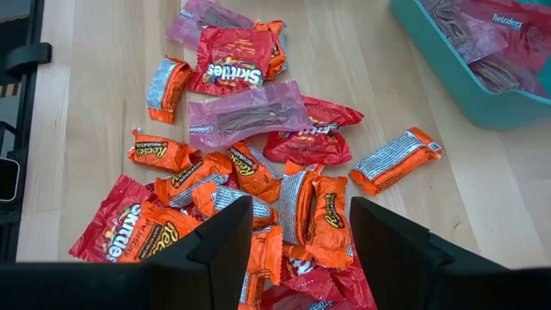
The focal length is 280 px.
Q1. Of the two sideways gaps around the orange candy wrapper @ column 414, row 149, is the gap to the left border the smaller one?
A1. no

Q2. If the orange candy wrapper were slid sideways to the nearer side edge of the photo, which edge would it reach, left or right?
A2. right

